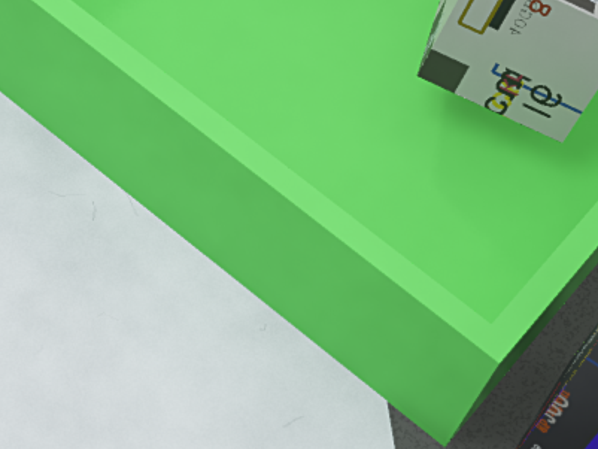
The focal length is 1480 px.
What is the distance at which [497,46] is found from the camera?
2.126 feet

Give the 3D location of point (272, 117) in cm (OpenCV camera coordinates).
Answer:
(-1.2, -5.0, 68.6)

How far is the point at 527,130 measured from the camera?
71.2 cm

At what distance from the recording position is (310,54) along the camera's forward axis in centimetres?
71.2

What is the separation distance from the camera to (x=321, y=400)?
24.17 inches

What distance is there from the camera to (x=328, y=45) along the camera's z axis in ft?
2.352

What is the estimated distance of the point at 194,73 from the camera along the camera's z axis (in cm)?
69.1

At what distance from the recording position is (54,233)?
633mm

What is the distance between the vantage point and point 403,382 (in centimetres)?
60.3

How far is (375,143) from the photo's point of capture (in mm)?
689
